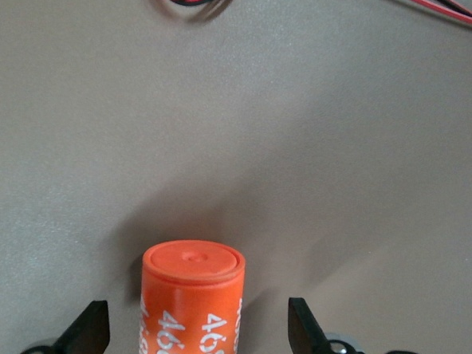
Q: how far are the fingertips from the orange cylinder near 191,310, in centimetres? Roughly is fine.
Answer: About 4 cm.
